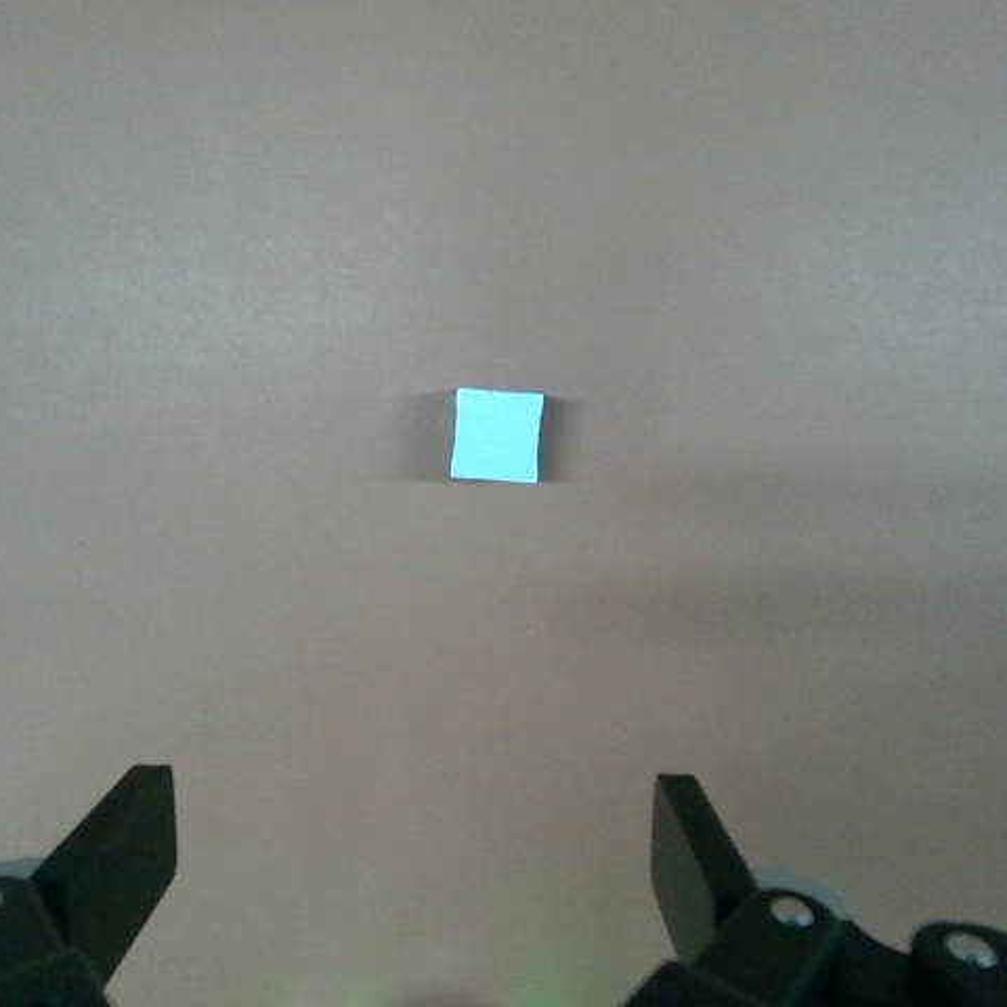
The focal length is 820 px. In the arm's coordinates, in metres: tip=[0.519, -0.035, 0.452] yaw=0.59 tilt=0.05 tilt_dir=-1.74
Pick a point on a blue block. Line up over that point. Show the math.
Blue block: pixel (500, 437)
Spot straight below the gripper: (472, 520)
Error right in the image ≈ 0.021 m
Error up in the image ≈ 0.064 m
Image right, in the arm's axes = (cos(yaw), sin(yaw)) = (cos(0.59), sin(0.59)) = (0.831, 0.556)
Image up, in the arm's axes = (-sin(yaw), cos(yaw)) = (-0.556, 0.831)
Move = error right * image right + error up * image up = 0.021 * (0.831, 0.556) + 0.064 * (-0.556, 0.831) = (-0.018, 0.065) m
New position = tip + move = (0.519, -0.035) + (-0.018, 0.065) = (0.501, 0.030) m
Distance to move = sqrt((-0.018)^2 + 0.065^2) = 0.067 m
Lined up before the move (within 0.02 m)? 0.067 >= 0.02, so no
